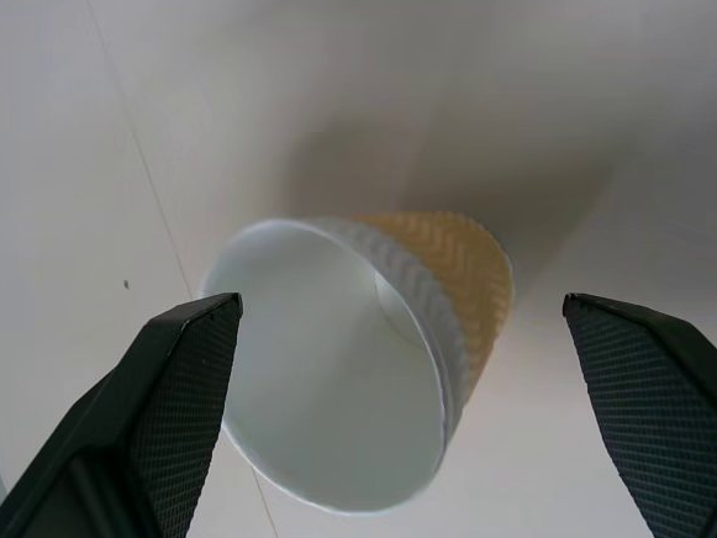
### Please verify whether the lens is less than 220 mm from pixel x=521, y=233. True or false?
True

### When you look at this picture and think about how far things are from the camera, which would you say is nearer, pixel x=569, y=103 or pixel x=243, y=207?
pixel x=569, y=103

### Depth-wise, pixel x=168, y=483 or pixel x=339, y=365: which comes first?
Pixel x=168, y=483.

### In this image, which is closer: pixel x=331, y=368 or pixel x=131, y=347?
The closer one is pixel x=131, y=347.

